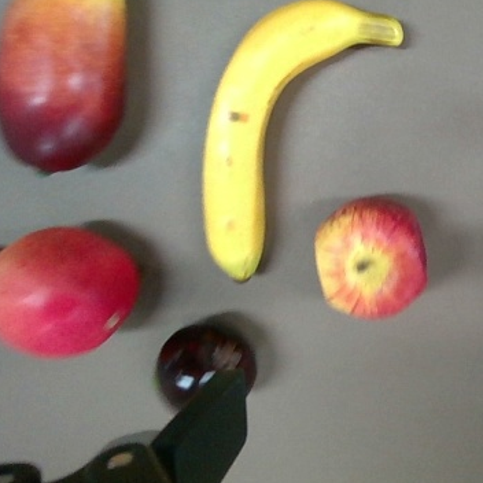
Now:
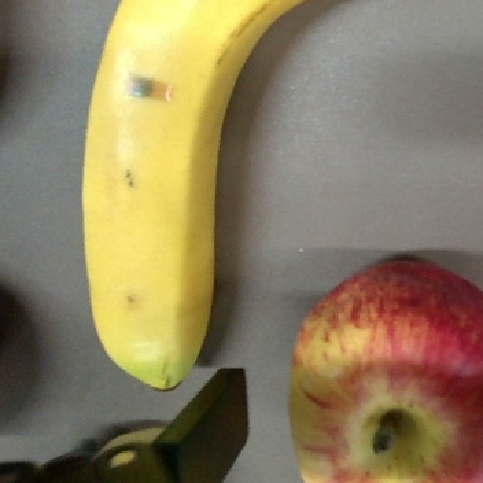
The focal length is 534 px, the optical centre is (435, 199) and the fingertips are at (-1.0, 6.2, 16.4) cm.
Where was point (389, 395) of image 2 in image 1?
[362, 245]
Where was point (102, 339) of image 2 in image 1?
[212, 249]
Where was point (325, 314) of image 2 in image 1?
[329, 219]
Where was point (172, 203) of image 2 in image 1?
[249, 172]
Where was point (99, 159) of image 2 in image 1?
[212, 153]
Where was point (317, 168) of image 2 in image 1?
[317, 154]
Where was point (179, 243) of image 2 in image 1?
[252, 192]
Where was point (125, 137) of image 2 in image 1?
[226, 141]
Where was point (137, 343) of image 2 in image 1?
[232, 249]
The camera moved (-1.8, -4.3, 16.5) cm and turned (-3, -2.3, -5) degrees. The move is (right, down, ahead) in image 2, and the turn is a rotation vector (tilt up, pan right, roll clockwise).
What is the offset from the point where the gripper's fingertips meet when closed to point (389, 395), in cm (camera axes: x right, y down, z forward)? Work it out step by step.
In image 1: (362, 245)
Lens distortion: small
Corrected for the turn = (362, 245) rotated by (3, 2.3, 5) degrees = (381, 211)
Parallax in y = 211 - 395 = -184 px
Pixels from centre = 211 - 199 = 12 px
Depth = (focal length × move down - pixels from centre × move ahead) / parallax = (534 × (-4.3) - 12 × 16.5) / (-184) = (-2296.2 - 198) / (-184) = -2494.2 / (-184) = 13.6 cm
Right of the camera = (x - centre x) × depth / focal length = (389 - 435) × 13.6 / 534 = -1.2 cm
Down from the camera = (y - centre y) × depth / focal length = (395 - 199) × 13.6 / 534 = 5.0 cm
Offset = (right, down, depth) - fingertips = (-1.2, 5.0, 13.6) - (-1.0, 6.2, 16.4) = (-0.2, -1.2, -2.8) cm
Is that point where the fingertips would close? maybe
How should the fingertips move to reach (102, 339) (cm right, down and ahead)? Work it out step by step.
In image 1: (212, 249)
Lens distortion: small
Corrected for the turn = (212, 249) rotated by (3, 2.3, 5) degrees = (235, 202)
Parallax in y = 202 - 339 = -137 px
Pixels from centre = 202 - 199 = 3 px
Depth = (focal length × move down - pixels from centre × move ahead) / parallax = (534 × (-4.3) - 3 × 16.5) / (-137) = (-2296.2 - 49.5) / (-137) = -2345.7 / (-137) = 17.1 cm
Right of the camera ≈ -10.8 cm
Down from the camera ≈ 4.6 cm
Offset = (right, down, depth) - fingertips = (-10.8, 4.6, 17.1) - (-1.0, 6.2, 16.4) = (-9.8, -1.6, 0.7) cm
Is that point where the fingertips would close? no
